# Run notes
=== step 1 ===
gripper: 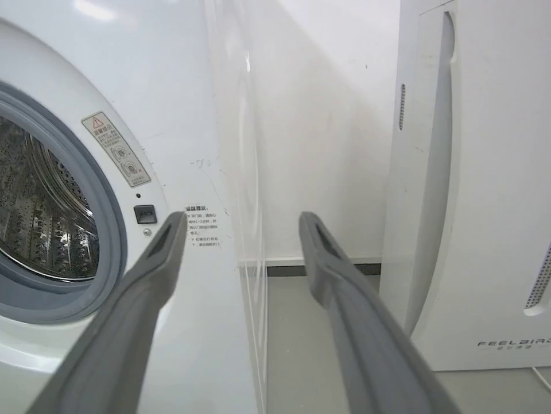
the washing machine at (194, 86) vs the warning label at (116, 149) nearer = the washing machine
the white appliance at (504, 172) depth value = 42 cm
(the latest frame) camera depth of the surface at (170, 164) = 25 cm
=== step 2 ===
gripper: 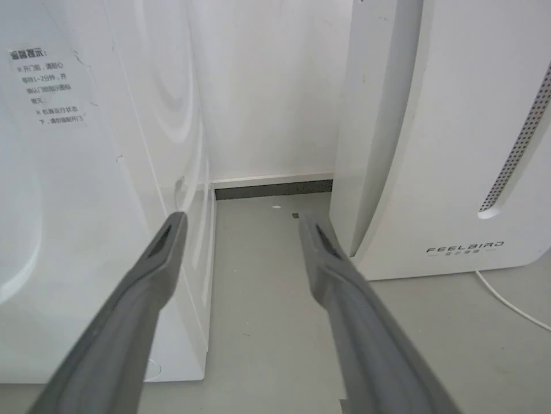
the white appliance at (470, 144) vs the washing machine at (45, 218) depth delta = 20 cm
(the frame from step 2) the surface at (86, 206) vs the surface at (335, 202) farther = the surface at (335, 202)
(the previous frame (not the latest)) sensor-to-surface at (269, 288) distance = 89 cm
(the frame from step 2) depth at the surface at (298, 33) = 62 cm
